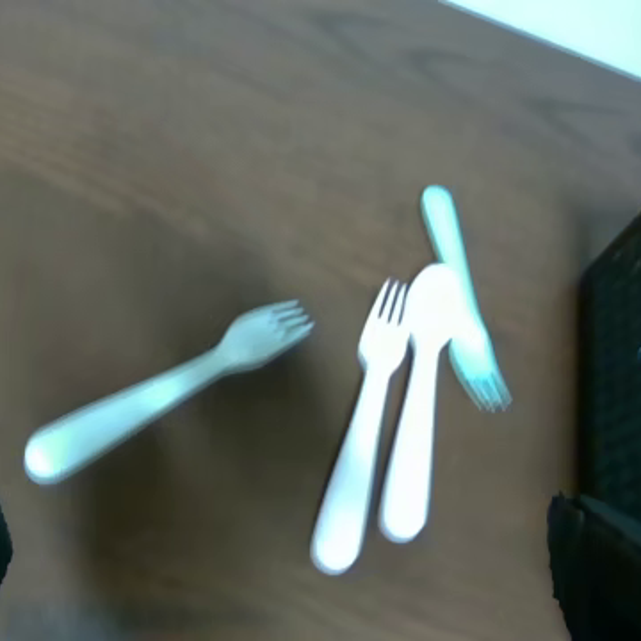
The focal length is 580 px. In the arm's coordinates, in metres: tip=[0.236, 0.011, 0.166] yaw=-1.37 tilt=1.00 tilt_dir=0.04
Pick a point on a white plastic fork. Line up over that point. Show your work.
White plastic fork: pixel (340, 526)
Where the gripper would land: (164, 600)
Offset right in the picture ≈ 0.078 m
Offset up in the picture ≈ 0.034 m
Picture right, in the arm's axes = (cos(yaw), sin(yaw)) = (cos(-1.37), sin(-1.37)) = (0.199, -0.980)
Picture up, in the arm's axes = (-sin(yaw), cos(yaw)) = (0.980, 0.199)
Move = offset right × picture right + offset up × picture up = 0.078 × (0.199, -0.980) + 0.034 × (0.980, 0.199) = (0.049, -0.070) m
New position = tip + move = (0.236, 0.011) + (0.049, -0.070) = (0.285, -0.059) m
Length of the move = √(0.049² + (-0.070)²) = 0.085 m
Lined up before moving (within 0.02 m)? 0.085 ≥ 0.02, so no
